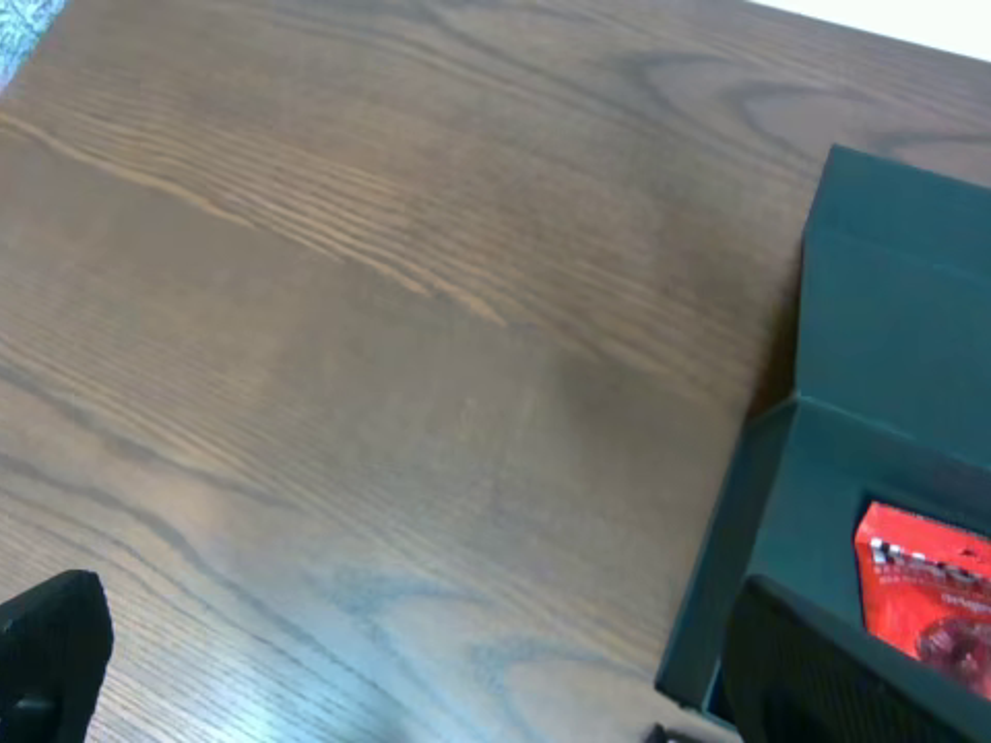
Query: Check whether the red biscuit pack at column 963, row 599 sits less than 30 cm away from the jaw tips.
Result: no
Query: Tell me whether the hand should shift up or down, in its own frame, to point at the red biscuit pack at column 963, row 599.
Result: down
